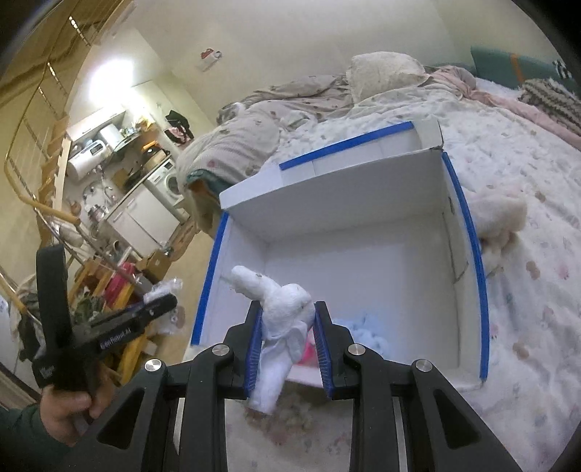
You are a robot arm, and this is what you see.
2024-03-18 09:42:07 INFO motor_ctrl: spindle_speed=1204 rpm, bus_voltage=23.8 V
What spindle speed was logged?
The logged spindle speed was 1204 rpm.
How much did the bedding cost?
I can't tell the bedding's price from the photo.
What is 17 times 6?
17 times 6 is 102.
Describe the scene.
A black gripper holds a crumpled white item above an open white box with blue edges, which sits on a bed with pale patterned bedding. Something light blue and something pink lie in the box. In the background are a wooden staircase and a cluttered kitchen area, and a person's hand holds a black device on the left.
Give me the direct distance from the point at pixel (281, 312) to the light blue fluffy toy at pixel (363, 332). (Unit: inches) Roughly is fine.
6
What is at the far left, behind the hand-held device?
A wooden staircase with a railing
